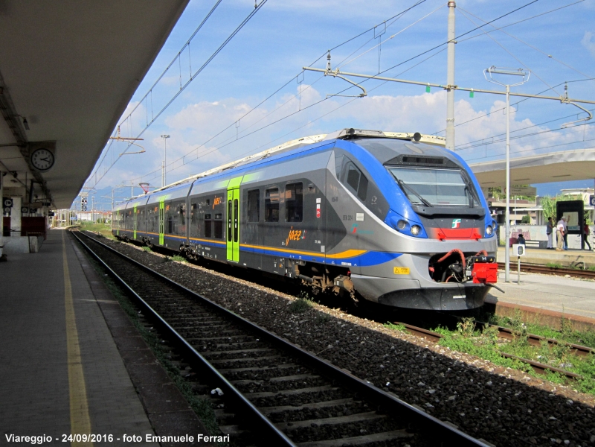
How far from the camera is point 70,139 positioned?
59.5 feet

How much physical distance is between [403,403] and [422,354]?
7.54 feet

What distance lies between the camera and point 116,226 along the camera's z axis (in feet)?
156

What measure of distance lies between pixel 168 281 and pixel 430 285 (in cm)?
918

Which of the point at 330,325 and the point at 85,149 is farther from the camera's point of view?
the point at 85,149

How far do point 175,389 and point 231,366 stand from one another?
1.46 m

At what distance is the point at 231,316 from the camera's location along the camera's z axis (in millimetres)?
9602

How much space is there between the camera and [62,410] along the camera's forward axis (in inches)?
186

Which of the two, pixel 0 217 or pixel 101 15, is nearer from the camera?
pixel 101 15

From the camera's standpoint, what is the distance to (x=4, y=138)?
16516 millimetres

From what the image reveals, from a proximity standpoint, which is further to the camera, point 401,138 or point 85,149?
point 85,149

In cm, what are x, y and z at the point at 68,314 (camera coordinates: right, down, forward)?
(-412, 164, 951)

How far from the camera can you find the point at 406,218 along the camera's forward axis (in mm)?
8164

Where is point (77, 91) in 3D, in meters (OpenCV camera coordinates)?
(-4.82, -2.89, 11.58)

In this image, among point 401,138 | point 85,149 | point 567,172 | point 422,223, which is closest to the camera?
point 422,223

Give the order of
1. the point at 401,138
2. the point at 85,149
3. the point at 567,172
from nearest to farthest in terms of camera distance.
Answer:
the point at 401,138 → the point at 85,149 → the point at 567,172

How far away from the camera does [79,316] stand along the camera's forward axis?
934 centimetres

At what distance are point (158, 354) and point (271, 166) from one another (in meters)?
6.72

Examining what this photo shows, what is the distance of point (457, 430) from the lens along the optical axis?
14.4 ft

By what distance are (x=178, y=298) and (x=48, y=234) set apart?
60.7m

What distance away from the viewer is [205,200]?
1817 centimetres

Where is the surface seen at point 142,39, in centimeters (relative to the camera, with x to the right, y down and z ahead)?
(-247, -292, 841)

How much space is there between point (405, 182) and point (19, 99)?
8.95m
